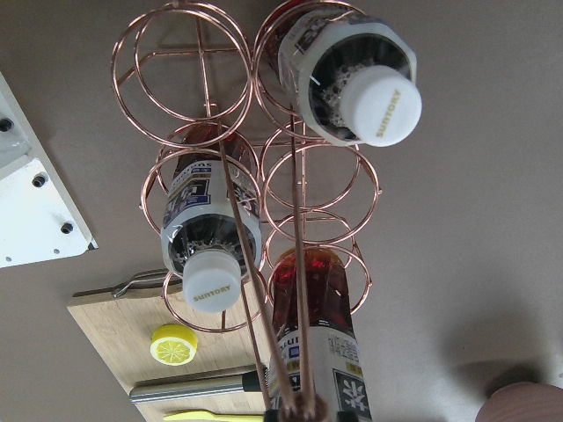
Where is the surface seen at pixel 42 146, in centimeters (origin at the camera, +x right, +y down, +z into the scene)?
(-23.5, -6.6, 40.2)

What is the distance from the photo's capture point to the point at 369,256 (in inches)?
19.30

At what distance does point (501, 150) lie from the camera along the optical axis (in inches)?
16.28

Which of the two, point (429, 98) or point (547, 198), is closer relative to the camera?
point (429, 98)

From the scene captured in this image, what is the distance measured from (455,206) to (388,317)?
0.611 feet

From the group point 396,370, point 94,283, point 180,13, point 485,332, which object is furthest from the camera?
point 396,370

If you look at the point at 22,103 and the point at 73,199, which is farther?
the point at 73,199

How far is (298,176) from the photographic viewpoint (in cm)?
42.6

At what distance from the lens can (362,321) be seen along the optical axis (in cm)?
55.6

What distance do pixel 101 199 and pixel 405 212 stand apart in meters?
0.331

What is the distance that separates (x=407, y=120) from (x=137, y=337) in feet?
1.575

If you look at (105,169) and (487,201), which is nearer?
(105,169)

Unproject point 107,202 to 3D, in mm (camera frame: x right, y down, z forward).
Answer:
(-187, -12, 440)

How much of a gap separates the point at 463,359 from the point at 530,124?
37.0cm

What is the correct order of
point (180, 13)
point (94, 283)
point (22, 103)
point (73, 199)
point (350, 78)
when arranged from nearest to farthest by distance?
1. point (350, 78)
2. point (180, 13)
3. point (22, 103)
4. point (73, 199)
5. point (94, 283)

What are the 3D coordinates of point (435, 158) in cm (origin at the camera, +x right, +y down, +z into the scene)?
(15.6, -5.6, 41.8)

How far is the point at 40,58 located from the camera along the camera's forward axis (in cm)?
35.5

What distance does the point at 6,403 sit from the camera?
649 mm

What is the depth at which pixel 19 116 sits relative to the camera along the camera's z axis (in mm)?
376

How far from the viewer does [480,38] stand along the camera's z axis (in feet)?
1.155

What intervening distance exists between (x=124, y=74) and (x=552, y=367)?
714mm

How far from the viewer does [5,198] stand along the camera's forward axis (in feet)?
1.365

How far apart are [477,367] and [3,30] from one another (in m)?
0.715
